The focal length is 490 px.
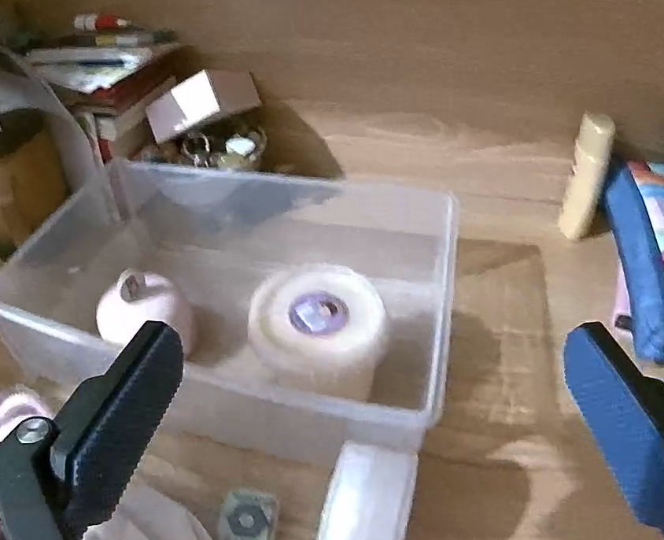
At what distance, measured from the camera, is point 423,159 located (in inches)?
15.92

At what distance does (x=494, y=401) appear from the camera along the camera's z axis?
0.857 ft

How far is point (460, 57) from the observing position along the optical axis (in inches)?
13.31

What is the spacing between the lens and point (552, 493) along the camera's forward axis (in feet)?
0.698

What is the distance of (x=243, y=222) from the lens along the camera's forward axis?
34.2 centimetres

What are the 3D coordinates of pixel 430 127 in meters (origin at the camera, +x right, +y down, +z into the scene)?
(0.081, -0.117, 0.384)

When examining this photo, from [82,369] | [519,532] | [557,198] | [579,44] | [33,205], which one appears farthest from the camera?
[557,198]

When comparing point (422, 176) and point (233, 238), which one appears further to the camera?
point (422, 176)

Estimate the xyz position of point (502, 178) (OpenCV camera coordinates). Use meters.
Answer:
(0.146, -0.076, 0.393)

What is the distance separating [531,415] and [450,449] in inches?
2.03

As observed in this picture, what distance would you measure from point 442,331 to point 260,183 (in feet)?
0.535

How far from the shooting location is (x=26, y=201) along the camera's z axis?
322 mm

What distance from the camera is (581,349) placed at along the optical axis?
0.098m

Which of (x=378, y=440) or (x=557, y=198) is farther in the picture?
(x=557, y=198)

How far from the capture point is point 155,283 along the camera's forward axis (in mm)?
280

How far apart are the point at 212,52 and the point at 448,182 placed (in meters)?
0.241

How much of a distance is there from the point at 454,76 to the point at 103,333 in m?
0.313

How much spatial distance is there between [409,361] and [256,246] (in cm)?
14.2

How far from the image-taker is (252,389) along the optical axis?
0.636 ft

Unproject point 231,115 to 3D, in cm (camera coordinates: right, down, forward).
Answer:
(-8.6, -12.7, 38.7)

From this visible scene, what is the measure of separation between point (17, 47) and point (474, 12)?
0.439 metres

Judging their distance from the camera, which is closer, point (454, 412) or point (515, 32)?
point (454, 412)

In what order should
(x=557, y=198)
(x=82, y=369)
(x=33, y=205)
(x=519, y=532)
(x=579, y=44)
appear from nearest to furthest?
(x=519, y=532), (x=82, y=369), (x=579, y=44), (x=33, y=205), (x=557, y=198)
